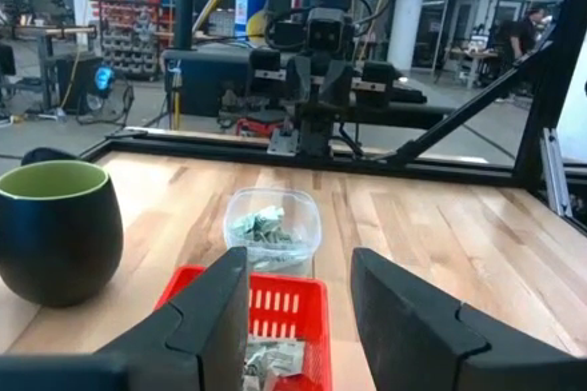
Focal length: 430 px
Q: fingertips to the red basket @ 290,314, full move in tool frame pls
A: right by 0.009 metres, down by 0.128 metres and forward by 0.158 metres
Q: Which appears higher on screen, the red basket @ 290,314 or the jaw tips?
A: the jaw tips
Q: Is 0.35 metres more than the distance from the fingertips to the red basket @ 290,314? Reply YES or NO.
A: YES
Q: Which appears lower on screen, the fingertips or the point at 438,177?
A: the fingertips
